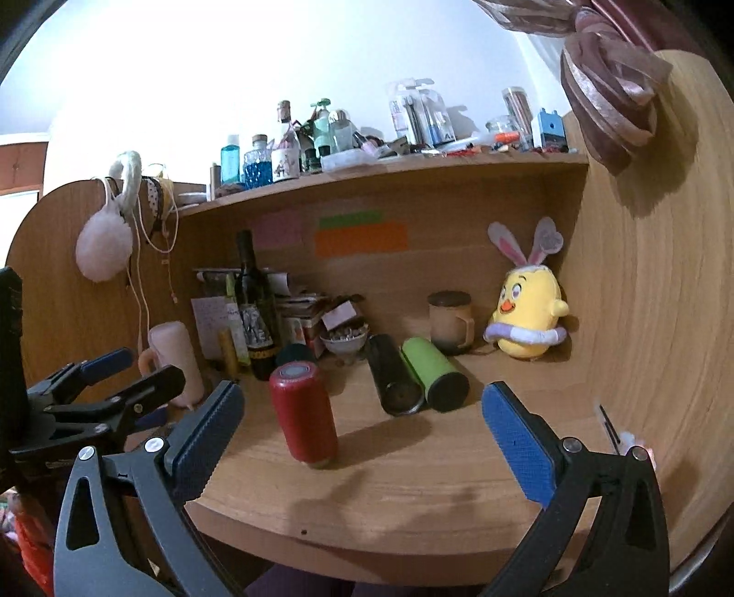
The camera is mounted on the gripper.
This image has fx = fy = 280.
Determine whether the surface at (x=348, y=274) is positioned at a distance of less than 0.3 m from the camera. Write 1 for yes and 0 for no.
0

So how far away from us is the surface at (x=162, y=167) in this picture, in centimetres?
42.7

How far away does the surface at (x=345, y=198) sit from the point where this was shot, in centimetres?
60.0

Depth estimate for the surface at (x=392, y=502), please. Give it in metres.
0.241

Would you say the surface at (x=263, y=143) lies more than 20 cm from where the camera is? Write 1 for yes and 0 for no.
1

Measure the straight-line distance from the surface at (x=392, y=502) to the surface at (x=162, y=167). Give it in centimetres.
68.5

